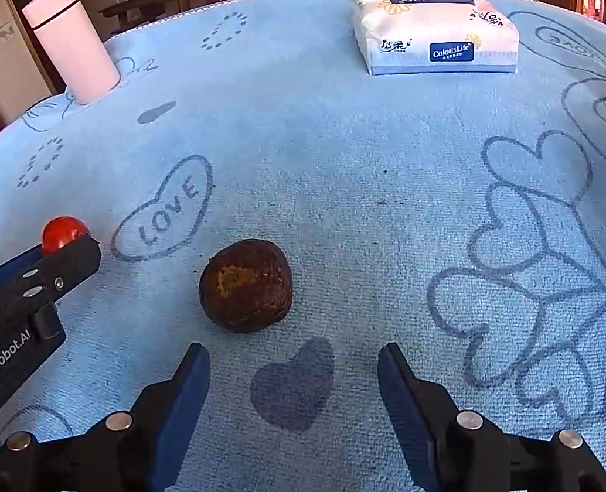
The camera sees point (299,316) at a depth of 145 millimetres.
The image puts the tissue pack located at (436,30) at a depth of 216 millimetres.
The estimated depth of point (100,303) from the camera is 166 millimetres.
